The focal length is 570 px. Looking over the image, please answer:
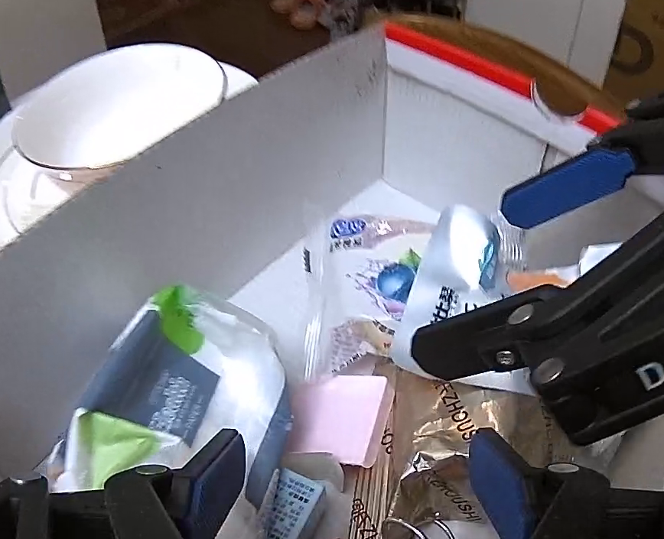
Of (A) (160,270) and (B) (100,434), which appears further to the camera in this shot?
(A) (160,270)

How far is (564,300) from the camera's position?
123 millimetres

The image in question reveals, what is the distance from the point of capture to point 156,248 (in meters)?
0.24

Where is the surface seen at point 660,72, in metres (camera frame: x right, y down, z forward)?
(0.887, -0.555, 1.316)

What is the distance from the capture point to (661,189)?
0.21 metres

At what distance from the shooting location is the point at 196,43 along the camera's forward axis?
6.899 ft

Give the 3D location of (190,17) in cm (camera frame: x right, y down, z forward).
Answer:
(-62.5, -110.3, 228.6)

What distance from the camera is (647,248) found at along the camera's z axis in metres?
0.11

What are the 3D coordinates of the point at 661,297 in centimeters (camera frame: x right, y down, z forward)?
(6.4, 0.5, 9.8)

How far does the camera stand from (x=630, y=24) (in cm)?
129.7

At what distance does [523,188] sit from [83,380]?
0.20 m

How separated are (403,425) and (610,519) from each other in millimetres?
132

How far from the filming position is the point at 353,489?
20.9 centimetres

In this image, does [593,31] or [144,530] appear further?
[593,31]

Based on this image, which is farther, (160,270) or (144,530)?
(160,270)

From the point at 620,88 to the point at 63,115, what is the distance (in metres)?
1.55

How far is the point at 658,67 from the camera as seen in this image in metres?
1.31

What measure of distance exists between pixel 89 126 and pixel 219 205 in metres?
0.11

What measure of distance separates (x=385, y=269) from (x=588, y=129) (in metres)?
0.11

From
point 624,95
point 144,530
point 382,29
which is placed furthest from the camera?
point 624,95

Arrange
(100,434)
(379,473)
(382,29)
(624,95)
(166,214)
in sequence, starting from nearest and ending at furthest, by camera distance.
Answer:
(100,434) < (379,473) < (166,214) < (382,29) < (624,95)

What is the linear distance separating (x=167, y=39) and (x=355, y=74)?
216.2 centimetres

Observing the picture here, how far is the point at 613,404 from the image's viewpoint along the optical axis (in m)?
0.10
